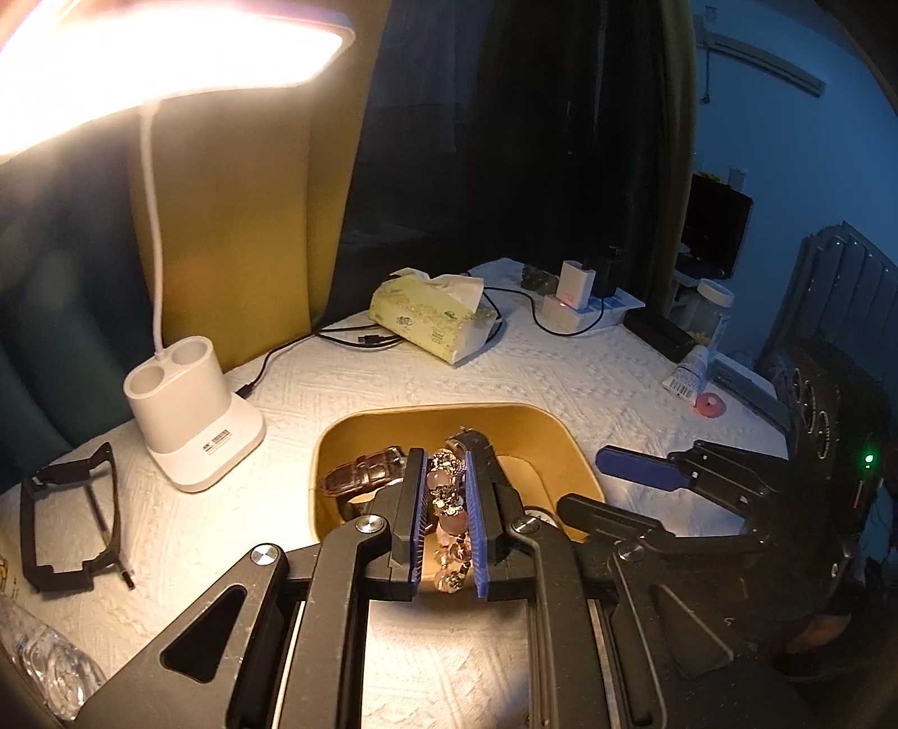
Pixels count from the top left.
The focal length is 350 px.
Q: Give three numbers, x, y, z, in cm: the position of the tissue pack relative to the camera, with axes x right, y down, z forward.
A: -1.2, -4.6, 34.5
Q: Measured from the camera, what are the coordinates of the lit white desk lamp along x right, y down, z forward? Please use cm.
A: -20.3, 4.0, 22.1
